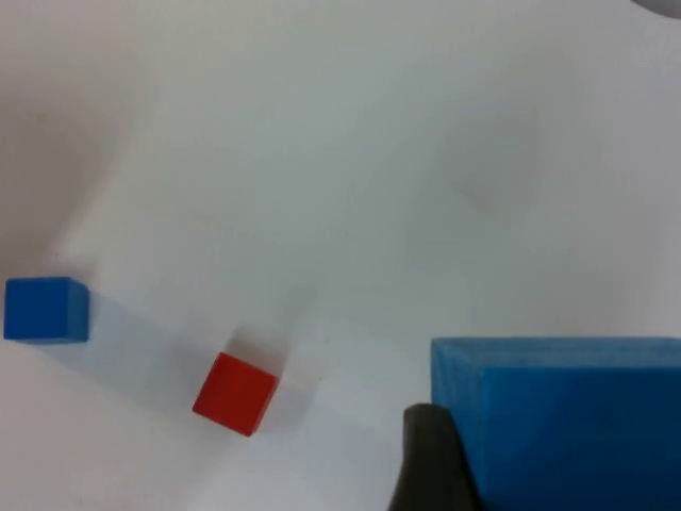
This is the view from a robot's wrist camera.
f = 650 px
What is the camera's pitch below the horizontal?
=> 78 deg
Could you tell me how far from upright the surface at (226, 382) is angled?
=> 89 deg
